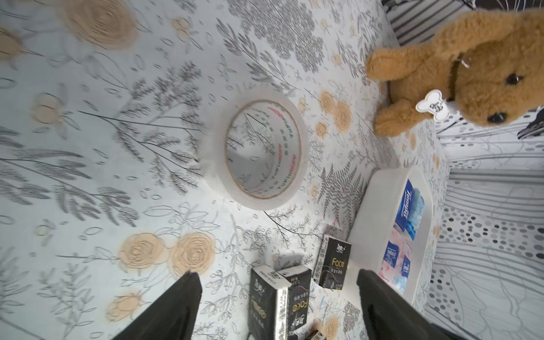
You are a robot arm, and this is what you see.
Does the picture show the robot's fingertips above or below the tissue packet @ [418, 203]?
In the picture, the robot's fingertips are below the tissue packet @ [418, 203].
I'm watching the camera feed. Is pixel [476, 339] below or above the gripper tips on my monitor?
Pixel [476, 339] appears below the gripper tips in the image.
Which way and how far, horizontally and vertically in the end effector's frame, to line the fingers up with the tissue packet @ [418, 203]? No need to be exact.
Shift 25 centimetres right and 11 centimetres down.
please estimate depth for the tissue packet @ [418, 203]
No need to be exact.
33 centimetres.
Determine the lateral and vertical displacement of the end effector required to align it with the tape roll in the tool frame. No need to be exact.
2 centimetres left / 1 centimetre up.
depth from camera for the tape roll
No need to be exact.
21 centimetres.
